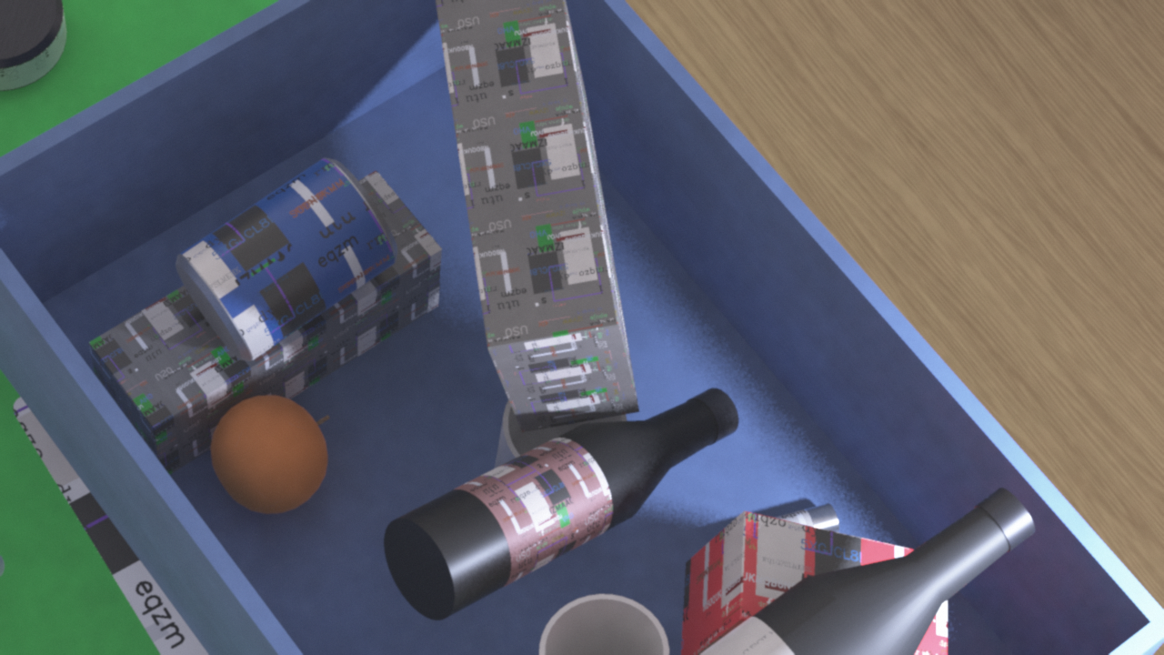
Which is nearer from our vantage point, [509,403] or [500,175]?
[500,175]

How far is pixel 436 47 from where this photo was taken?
1.652 meters

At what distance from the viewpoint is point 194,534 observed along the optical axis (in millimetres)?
1339

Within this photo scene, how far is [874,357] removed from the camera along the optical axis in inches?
58.06

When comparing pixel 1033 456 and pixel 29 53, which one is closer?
pixel 29 53

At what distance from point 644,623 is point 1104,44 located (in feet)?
4.702

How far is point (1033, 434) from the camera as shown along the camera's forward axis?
2.426 meters

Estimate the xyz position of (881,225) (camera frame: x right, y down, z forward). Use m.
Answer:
(0.296, -0.101, 2.514)

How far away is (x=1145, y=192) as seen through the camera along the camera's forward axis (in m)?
2.562

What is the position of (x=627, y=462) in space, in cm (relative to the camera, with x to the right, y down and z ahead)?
(2.5, 7.6, 142.3)

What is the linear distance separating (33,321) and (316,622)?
254mm

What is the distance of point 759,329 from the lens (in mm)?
1585

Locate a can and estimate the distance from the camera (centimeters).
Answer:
(287, 258), 143.9 centimeters

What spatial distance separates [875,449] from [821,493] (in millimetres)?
50

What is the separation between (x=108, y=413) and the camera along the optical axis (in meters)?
1.365

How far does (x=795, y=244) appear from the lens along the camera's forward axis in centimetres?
148.1

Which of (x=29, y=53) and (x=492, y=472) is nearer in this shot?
(x=492, y=472)

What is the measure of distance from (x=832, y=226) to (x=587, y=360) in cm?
116.3
